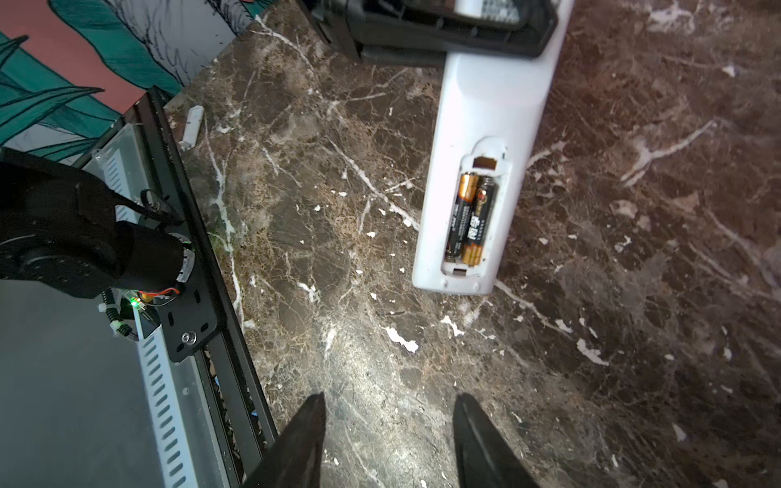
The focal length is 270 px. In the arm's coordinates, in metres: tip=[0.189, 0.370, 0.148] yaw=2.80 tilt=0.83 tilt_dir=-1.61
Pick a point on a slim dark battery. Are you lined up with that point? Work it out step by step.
Slim dark battery: pixel (462, 209)
Where the gripper would land if lowered vertically: (437, 375)
Error right in the picture: about 0.031 m
Error up in the picture: about 0.083 m
Picture right, in the arm's axes = (cos(yaw), sin(yaw)) = (cos(2.80), sin(2.80)) = (-0.942, 0.335)
Picture up, in the arm's axes = (-sin(yaw), cos(yaw)) = (-0.335, -0.942)
Move = error right * picture right + error up * picture up = 0.031 * (-0.942, 0.335) + 0.083 * (-0.335, -0.942) = (-0.057, -0.068) m
Goal = tip + move = (0.189, 0.370) + (-0.057, -0.068) = (0.132, 0.302) m
Length of the move = sqrt((-0.057)^2 + (-0.068)^2) = 0.089 m
Lined up (within 0.02 m)? 0.089 >= 0.02, so no
